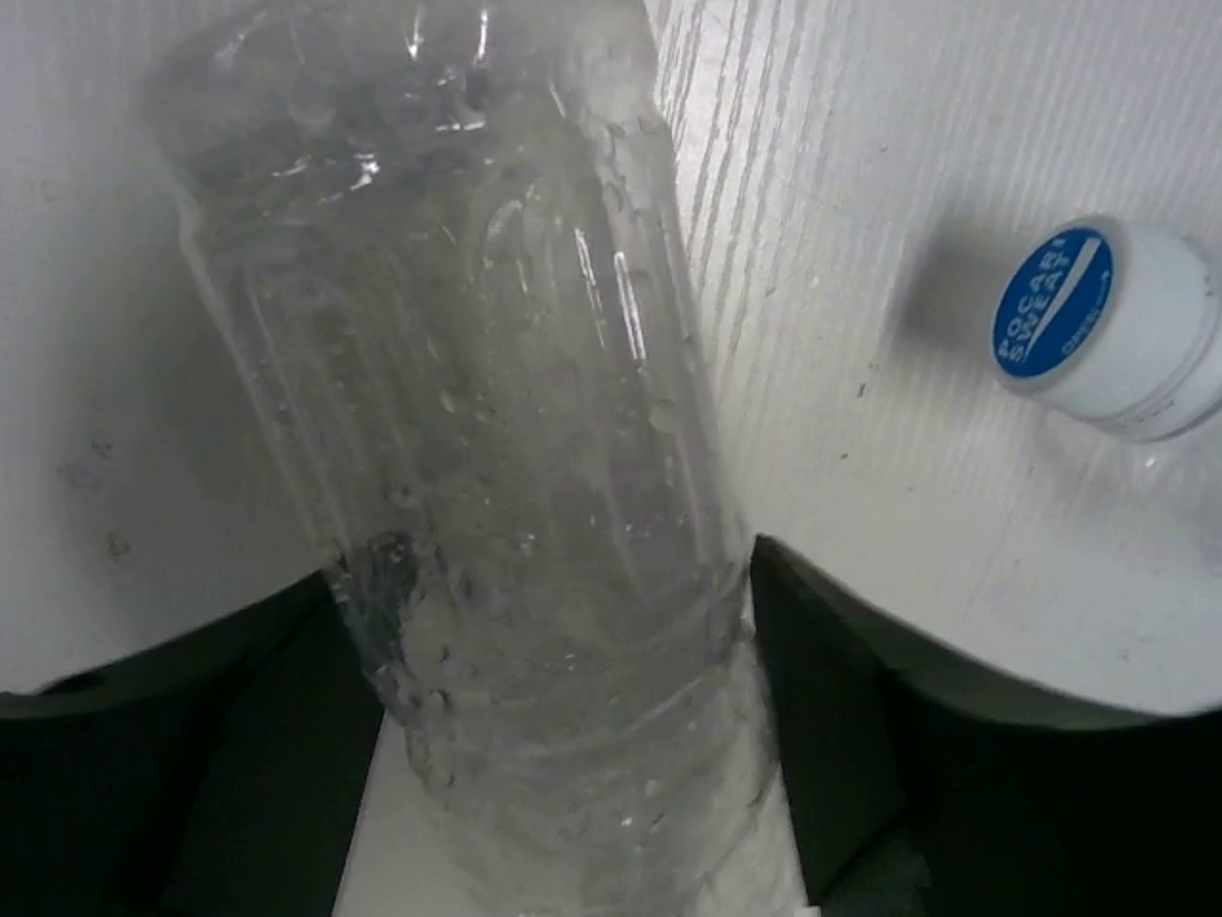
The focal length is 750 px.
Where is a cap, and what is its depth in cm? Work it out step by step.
Position in the image: (1110, 316)
Opposite edges: (1081, 419), (1162, 231)
Size in the image = sqrt((1162 - 1081)**2 + (419 - 231)**2) = 205 px
True size ~ 2.8 cm
Depth = focal length * true size / size in the image = 750 * 2.8 / 205 = 10.2 cm
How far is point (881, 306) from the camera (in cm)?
14.3
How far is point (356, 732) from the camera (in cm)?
12.2
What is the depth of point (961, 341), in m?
0.147
